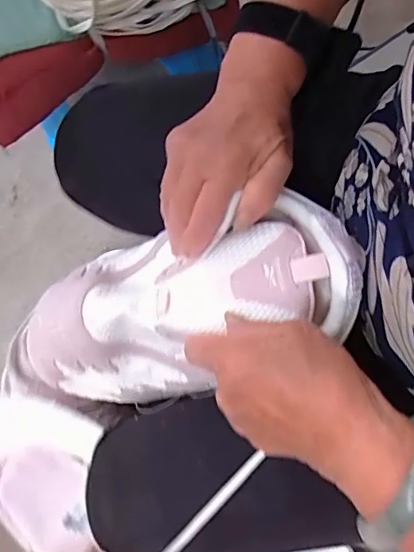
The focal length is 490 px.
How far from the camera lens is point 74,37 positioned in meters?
0.52

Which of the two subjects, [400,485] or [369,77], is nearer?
[400,485]

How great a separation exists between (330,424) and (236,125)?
0.592 ft

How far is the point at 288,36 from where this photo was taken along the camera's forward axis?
29.5 centimetres

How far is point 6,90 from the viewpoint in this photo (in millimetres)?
554

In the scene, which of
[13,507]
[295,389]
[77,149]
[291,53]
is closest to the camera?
[295,389]

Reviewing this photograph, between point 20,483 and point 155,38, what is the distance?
484mm

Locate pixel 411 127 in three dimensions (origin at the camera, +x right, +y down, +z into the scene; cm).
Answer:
(11.6, -8.4, 26.2)

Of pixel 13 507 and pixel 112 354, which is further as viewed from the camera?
pixel 13 507

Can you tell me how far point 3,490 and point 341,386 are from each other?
1.278ft

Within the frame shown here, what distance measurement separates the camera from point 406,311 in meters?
0.32

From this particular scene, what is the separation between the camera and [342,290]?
1.017ft

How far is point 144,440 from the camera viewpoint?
13.88 inches

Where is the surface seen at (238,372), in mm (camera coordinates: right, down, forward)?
(17, 50, 265)

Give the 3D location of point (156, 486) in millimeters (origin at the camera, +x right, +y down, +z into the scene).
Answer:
(-31, 130, 329)

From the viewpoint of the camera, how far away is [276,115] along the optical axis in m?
0.31

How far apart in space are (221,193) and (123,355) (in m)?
0.15

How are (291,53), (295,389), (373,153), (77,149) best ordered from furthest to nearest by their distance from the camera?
(77,149)
(373,153)
(291,53)
(295,389)

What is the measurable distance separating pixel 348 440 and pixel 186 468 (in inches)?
5.10

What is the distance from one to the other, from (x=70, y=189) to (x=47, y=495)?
0.30 meters

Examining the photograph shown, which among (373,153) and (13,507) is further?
(13,507)

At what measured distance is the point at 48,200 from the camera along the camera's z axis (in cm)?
83.8

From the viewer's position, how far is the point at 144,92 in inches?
16.38
